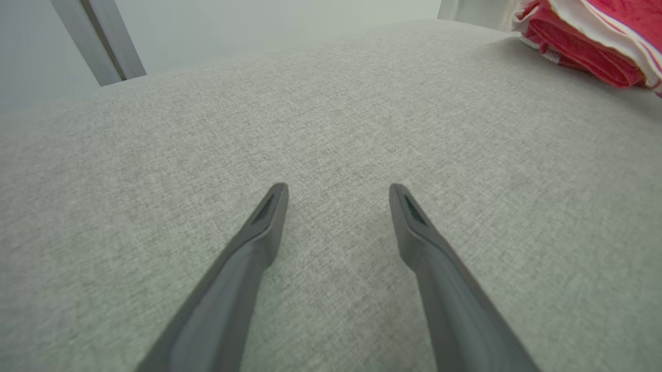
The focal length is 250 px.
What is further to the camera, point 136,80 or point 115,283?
point 136,80

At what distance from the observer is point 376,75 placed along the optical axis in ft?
0.706

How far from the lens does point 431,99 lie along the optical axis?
18.7 cm

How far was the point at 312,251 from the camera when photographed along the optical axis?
0.097m

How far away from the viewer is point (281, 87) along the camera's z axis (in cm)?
19.3

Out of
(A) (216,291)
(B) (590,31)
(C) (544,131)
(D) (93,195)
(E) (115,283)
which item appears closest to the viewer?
(A) (216,291)

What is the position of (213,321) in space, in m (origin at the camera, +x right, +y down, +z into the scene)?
(-0.027, 0.033, 0.057)

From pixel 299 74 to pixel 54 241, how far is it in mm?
184

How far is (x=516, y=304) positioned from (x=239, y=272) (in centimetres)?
9.7

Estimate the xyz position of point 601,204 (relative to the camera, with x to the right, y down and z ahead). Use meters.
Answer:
(0.141, 0.014, 0.126)

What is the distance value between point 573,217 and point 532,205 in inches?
0.80

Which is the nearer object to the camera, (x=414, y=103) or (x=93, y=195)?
(x=93, y=195)

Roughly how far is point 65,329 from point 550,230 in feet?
0.622

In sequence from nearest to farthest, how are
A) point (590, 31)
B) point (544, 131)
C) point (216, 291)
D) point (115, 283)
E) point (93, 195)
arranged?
point (216, 291), point (115, 283), point (93, 195), point (544, 131), point (590, 31)

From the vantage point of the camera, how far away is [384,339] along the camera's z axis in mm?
78

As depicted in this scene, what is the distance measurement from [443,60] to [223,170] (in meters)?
0.238

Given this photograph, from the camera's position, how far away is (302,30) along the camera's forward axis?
617 millimetres

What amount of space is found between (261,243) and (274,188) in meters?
0.028

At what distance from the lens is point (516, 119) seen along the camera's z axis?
17.5 cm

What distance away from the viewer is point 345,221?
0.107 m

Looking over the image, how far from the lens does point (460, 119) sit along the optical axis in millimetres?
169

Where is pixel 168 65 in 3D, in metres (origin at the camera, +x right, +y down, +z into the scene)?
(-0.318, -0.218, 0.483)

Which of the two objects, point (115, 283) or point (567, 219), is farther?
point (567, 219)
